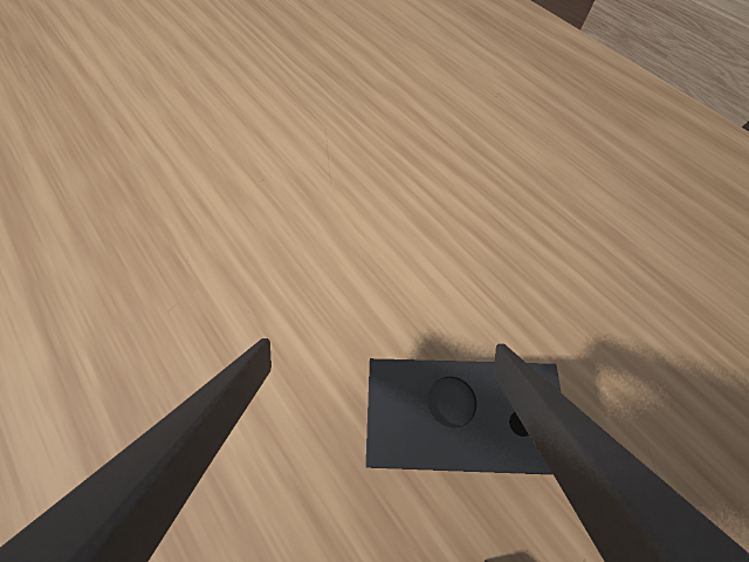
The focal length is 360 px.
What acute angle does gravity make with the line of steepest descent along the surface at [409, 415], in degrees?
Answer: 90°
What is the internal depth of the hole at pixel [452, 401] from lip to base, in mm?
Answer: 4 mm
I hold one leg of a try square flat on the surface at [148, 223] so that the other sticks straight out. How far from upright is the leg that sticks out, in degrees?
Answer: 0°
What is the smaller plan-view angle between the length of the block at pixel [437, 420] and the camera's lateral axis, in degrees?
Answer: 2°
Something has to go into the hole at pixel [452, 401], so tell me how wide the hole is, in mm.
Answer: 22 mm
